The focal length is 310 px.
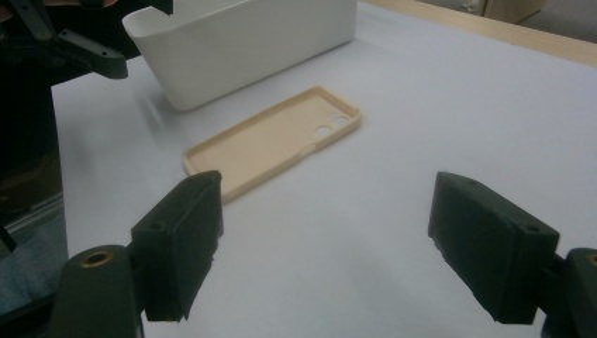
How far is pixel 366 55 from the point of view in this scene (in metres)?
0.39

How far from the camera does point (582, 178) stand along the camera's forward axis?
0.725ft

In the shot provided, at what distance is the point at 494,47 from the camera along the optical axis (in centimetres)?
36.0

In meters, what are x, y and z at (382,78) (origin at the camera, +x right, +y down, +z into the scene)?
(0.096, -0.103, 0.348)

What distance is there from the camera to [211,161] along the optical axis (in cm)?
29.3

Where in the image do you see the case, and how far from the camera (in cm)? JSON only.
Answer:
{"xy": [272, 144], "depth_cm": 29.6}

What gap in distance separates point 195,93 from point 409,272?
0.28m

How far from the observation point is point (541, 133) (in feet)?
0.84

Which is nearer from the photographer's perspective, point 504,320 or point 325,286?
point 504,320

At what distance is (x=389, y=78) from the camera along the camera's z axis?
0.35 metres

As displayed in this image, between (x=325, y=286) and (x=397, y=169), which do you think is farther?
(x=397, y=169)

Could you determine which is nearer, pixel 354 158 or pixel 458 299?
pixel 458 299

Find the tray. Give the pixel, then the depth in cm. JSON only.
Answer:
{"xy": [245, 42], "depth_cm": 34.0}

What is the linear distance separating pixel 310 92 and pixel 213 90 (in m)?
0.11

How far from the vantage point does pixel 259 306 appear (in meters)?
0.19

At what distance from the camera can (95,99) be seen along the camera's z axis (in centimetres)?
41.4

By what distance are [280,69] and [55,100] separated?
1.069ft

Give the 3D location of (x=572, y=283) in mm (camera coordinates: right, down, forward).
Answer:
(53, 22, 59)

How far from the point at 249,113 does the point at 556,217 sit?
27.9cm
